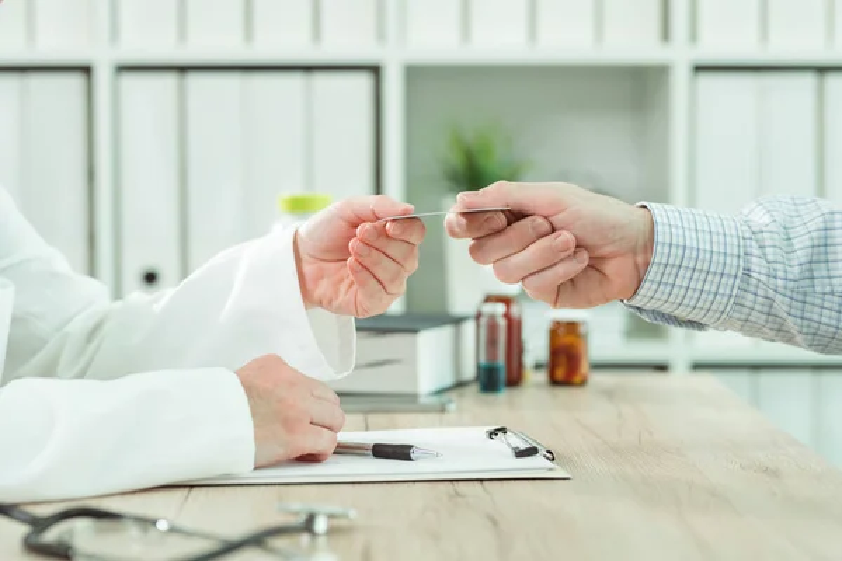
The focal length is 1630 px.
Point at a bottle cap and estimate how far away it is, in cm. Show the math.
Location: (303, 202)
Edge pixels: (278, 204), (331, 201)
Size in the image = sqrt((331 - 278)^2 + (204 - 201)^2) = 53 px
Actual size ≈ 5.1 cm
Distance from the camera = focal length * actual size / size in the image = 1630 * 5.1 / 53 = 156.8 cm
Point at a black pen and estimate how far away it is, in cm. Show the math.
Location: (385, 450)
Edge pixels: (337, 448), (441, 455)
Size in the image = sqrt((441 - 337)^2 + (455 - 448)^2) = 104 px
Actual size ≈ 6.9 cm
Distance from the camera = focal length * actual size / size in the image = 1630 * 6.9 / 104 = 108.1 cm
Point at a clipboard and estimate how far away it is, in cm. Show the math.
Location: (449, 466)
Edge pixels: (183, 483), (550, 452)
Size in the image = sqrt((550 - 183)^2 + (483 - 452)^2) = 368 px
Actual size ≈ 23.9 cm
Distance from the camera = focal length * actual size / size in the image = 1630 * 23.9 / 368 = 105.9 cm
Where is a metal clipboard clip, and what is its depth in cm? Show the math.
Location: (521, 443)
Edge pixels: (486, 431), (555, 457)
Size in the image = sqrt((555 - 486)^2 + (457 - 431)^2) = 74 px
Actual size ≈ 5.0 cm
Distance from the camera = focal length * actual size / size in the image = 1630 * 5.0 / 74 = 110.1 cm
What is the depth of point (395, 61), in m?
1.872
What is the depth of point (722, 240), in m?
1.205
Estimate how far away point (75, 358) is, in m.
1.288
